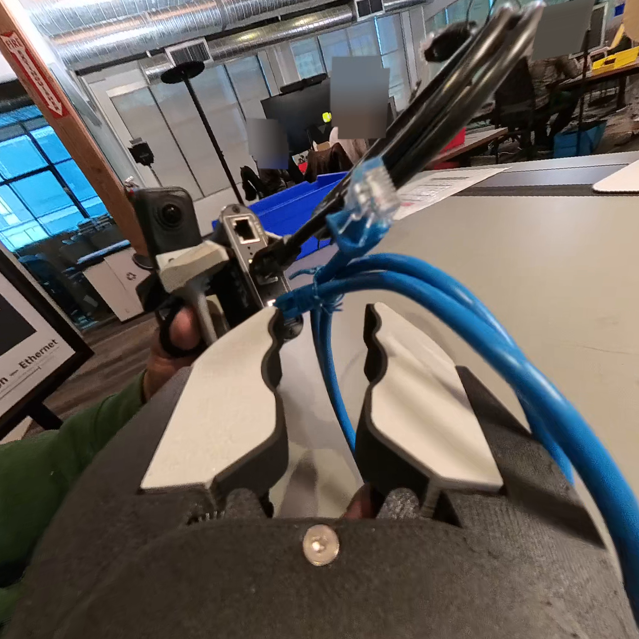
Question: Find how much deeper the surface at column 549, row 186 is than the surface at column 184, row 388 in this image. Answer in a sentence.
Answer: Depth difference is 40.6cm.

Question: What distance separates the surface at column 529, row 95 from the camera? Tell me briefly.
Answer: About 314.9cm from the camera.

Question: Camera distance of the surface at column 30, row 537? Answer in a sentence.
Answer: Its depth is about 28.6cm.

